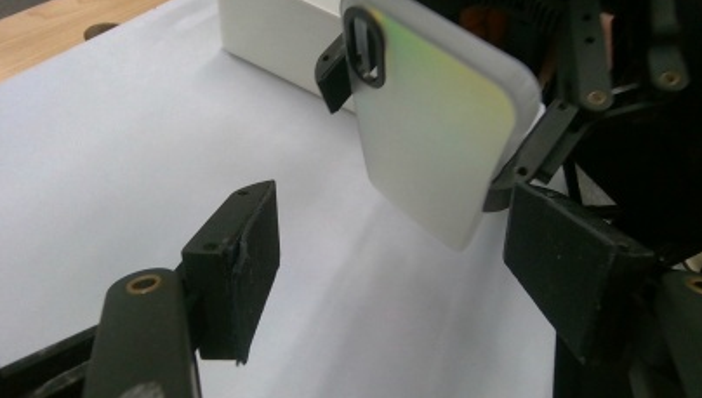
Prompt: Can you estimate how far pixel (200, 148) is from pixel (591, 19) in inches?
Response: 11.3

Prompt: camera to pixel (105, 202) distance pls
I need it in inches.
Response: 10.8

Prompt: Tell me the distance from the viewpoint to pixel (412, 332). I need it in inches.
Response: 10.7

Prompt: Report the point-to-point distance between pixel (225, 164) and pixel (105, 202). I need it in inches.
Response: 3.6

